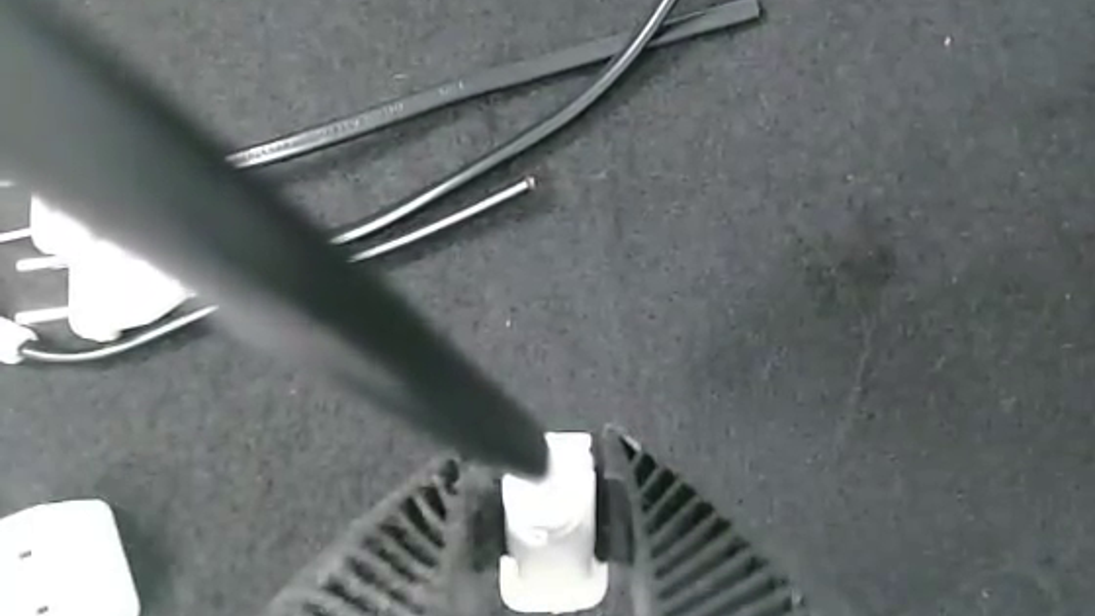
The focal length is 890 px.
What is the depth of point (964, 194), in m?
0.178
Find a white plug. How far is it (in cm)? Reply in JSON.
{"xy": [550, 532], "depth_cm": 11.8}
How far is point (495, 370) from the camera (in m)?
0.191
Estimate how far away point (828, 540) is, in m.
0.173
